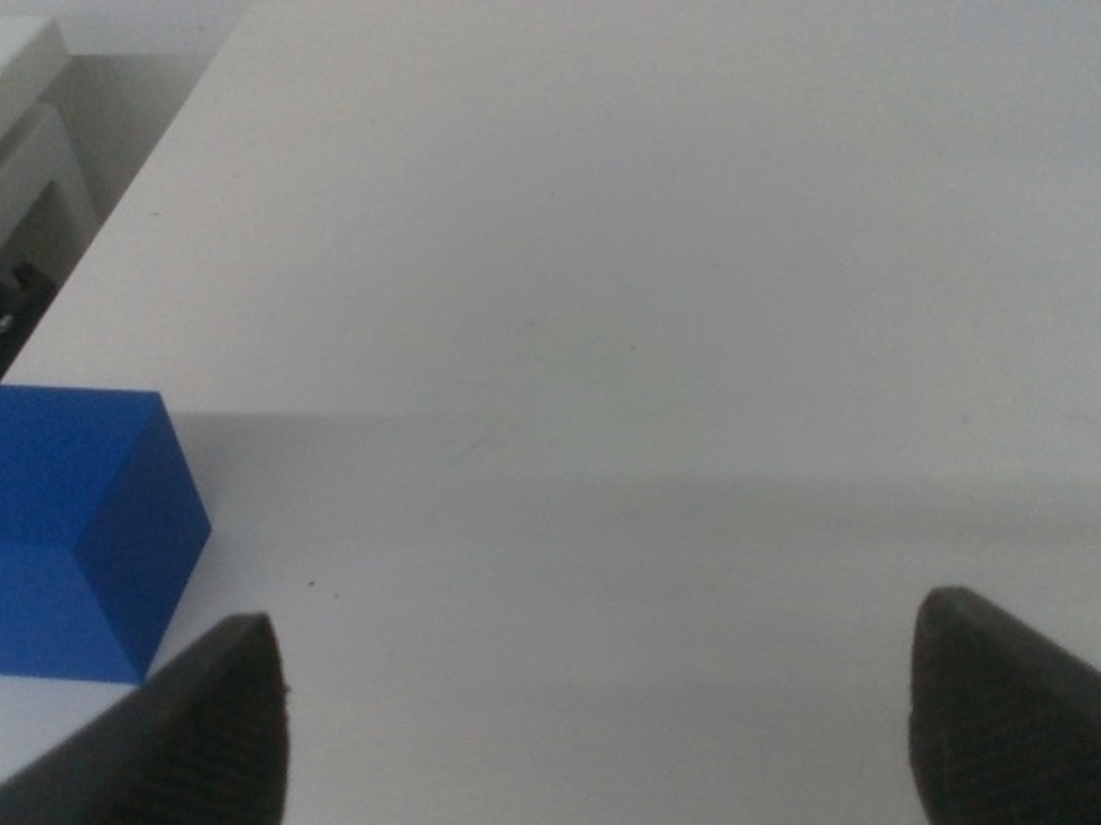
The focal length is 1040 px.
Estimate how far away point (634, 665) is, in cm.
23.8
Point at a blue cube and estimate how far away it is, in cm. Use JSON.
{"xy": [30, 530], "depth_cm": 21.1}
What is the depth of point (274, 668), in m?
0.114
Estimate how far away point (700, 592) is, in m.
0.254
